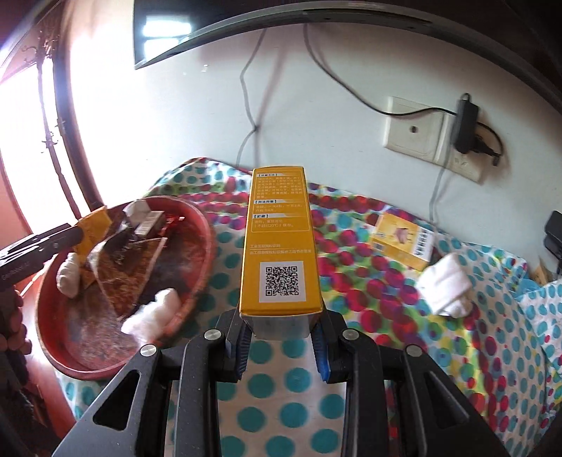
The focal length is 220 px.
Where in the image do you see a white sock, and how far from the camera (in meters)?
(446, 285), 0.183 meters

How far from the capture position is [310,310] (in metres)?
0.07

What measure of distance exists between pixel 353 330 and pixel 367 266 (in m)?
0.20

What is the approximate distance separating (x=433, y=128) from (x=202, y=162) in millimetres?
478

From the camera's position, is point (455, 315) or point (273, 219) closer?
point (273, 219)

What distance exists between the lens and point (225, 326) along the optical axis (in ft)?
0.28

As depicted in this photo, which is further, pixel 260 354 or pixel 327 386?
pixel 260 354

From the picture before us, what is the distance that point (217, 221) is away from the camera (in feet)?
1.12

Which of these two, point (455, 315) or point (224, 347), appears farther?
point (455, 315)

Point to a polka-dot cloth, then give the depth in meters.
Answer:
(351, 281), 0.248 meters

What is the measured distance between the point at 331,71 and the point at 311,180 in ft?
0.68

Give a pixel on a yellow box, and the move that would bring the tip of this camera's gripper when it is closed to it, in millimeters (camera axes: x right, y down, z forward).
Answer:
[281, 243], offset (-1, -35, -42)

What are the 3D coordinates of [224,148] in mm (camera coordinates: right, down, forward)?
(-127, -204, 450)

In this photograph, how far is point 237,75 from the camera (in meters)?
0.32

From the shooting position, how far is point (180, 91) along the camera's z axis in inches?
15.78

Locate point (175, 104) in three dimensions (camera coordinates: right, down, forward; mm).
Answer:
(-275, -349, 433)

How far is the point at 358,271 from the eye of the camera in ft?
0.85

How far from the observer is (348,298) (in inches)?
9.11

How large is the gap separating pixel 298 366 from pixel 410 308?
14.6 cm

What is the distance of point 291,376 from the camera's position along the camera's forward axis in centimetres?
16.8
